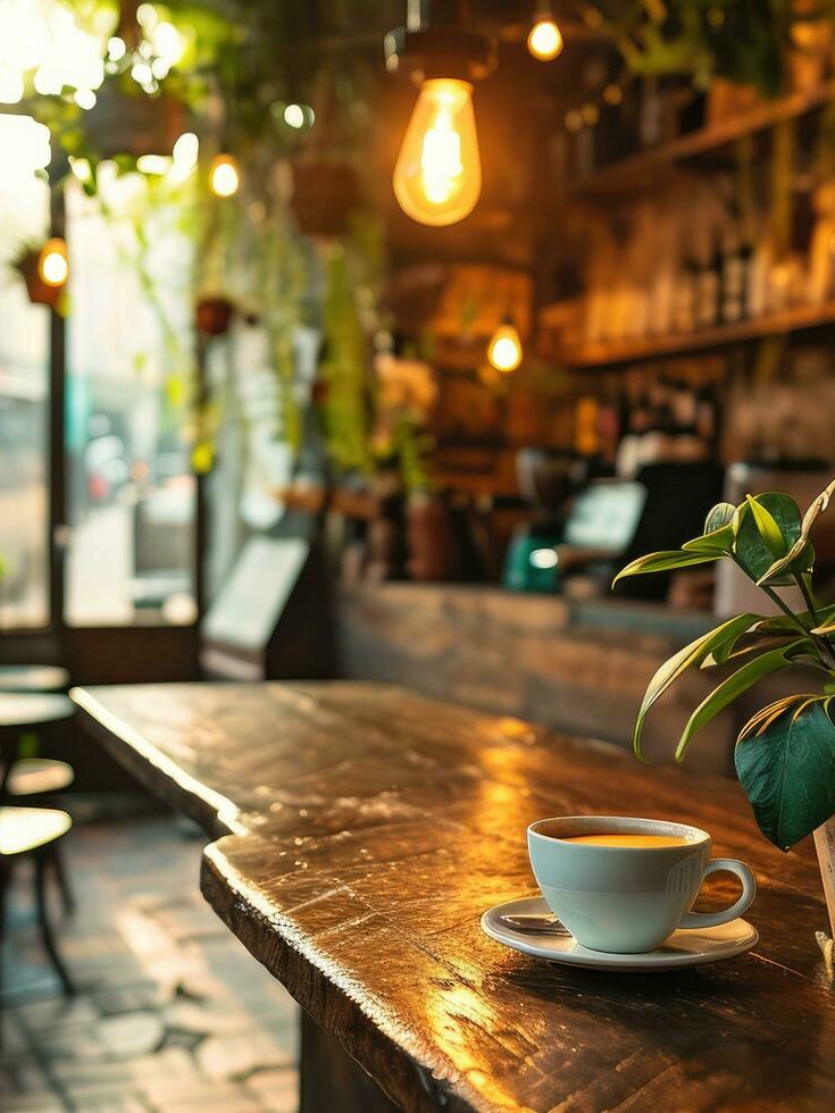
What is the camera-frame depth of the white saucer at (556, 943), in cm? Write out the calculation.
Edge pixels: (480, 919), (753, 947)
True span across the view ≈ 20.0 cm
Apparent span = sqrt((753 - 480)^2 + (947 - 919)^2) = 274 px
Focal length ≈ 1440 px
Distance = focal length * true span / apparent span = 1440 * 20.0 / 274 = 105.1 cm
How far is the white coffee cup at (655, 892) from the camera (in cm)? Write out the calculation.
Edge pixels: (536, 884), (756, 885)
True span across the view ≈ 15.7 cm
Apparent span = sqrt((756 - 536)^2 + (885 - 884)^2) = 220 px
Distance = focal length * true span / apparent span = 1440 * 15.7 / 220 = 102.8 cm
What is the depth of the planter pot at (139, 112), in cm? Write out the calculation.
Edge pixels: (81, 119), (185, 119)
True span across the view ≈ 22.4 cm
Apparent span = 185 - 81 = 104 px
Distance = focal length * true span / apparent span = 1440 * 22.4 / 104 = 310.2 cm
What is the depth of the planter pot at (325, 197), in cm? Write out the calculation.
Edge pixels: (325, 156), (325, 238)
True span across the view ≈ 26.8 cm
Apparent span = 238 - 156 = 82 px
Distance = focal length * true span / apparent span = 1440 * 26.8 / 82 = 470.6 cm
